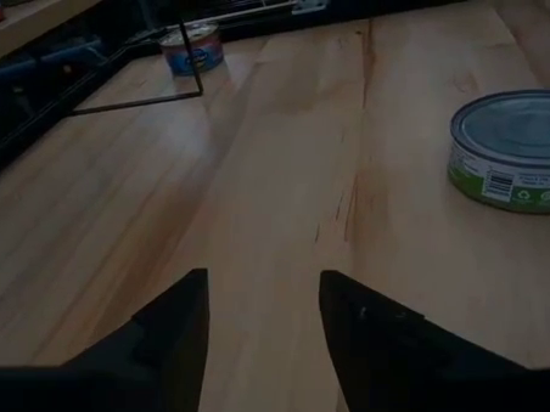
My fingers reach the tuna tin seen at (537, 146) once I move 14.9 centimeters right, 2.3 centimeters up and 11.1 centimeters forward.
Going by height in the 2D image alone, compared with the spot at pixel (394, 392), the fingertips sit higher.
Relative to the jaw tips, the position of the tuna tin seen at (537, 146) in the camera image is higher.
